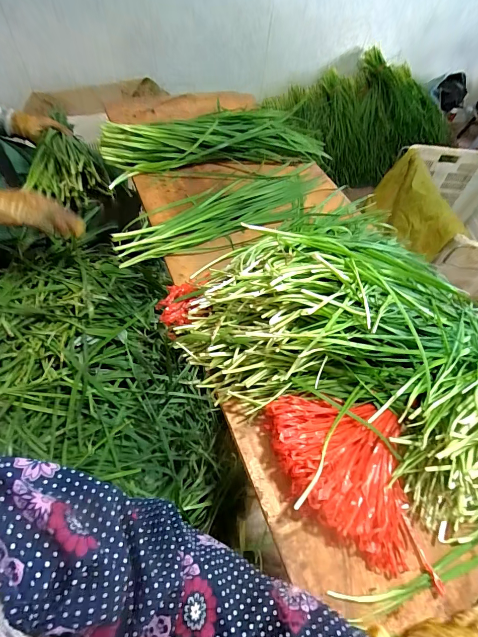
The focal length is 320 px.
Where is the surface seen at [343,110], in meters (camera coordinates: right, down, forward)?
(0.680, -1.351, 2.077)

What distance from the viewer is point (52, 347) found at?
0.60 m

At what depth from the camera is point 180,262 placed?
0.59 meters

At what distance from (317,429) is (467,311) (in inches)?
15.28

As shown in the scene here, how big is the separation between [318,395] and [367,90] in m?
2.57

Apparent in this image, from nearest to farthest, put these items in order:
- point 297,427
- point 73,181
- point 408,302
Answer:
point 297,427 → point 408,302 → point 73,181

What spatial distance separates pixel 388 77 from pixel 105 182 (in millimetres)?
2308

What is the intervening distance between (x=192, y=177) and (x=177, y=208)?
123 millimetres

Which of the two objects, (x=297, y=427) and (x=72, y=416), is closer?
(x=297, y=427)

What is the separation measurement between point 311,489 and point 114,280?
599 millimetres

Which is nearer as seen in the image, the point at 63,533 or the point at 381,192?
the point at 63,533

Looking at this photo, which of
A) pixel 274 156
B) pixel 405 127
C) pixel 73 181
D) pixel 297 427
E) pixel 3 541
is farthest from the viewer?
pixel 405 127

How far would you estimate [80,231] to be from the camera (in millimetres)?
641

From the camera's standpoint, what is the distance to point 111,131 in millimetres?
686

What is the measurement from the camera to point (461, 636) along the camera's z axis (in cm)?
27.6

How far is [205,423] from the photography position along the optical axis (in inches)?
33.65

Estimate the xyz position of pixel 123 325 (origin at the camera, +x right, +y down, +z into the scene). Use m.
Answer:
(-0.258, 0.016, 0.709)

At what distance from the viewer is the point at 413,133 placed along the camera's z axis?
6.958 ft

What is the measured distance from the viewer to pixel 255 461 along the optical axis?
0.41 metres

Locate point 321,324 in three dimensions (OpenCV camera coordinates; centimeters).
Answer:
(10.3, 0.7, 39.9)

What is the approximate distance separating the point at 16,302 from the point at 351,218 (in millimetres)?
710

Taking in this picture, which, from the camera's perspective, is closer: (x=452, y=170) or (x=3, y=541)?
(x=3, y=541)

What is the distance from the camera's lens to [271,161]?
2.661 feet
